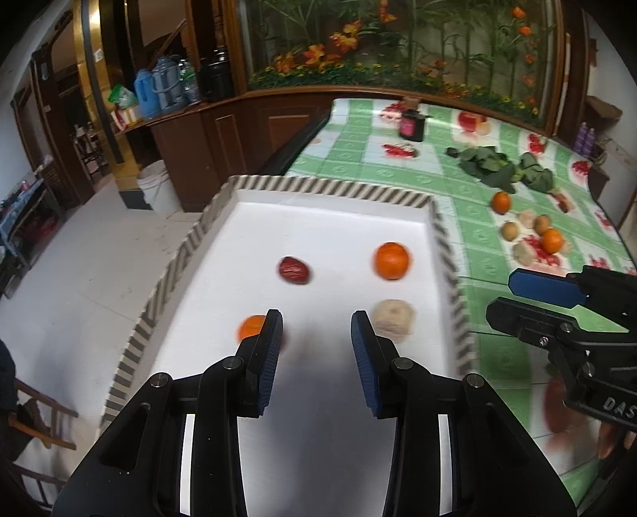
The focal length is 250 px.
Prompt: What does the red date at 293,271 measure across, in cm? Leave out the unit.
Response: 2.1

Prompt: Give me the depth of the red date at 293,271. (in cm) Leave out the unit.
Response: 19.7

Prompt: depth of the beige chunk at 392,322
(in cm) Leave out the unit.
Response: 15.5

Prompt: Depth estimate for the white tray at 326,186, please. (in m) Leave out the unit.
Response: 0.253

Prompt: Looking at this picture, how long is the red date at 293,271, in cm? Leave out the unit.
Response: 3.0

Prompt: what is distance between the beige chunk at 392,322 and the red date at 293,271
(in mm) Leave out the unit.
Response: 87

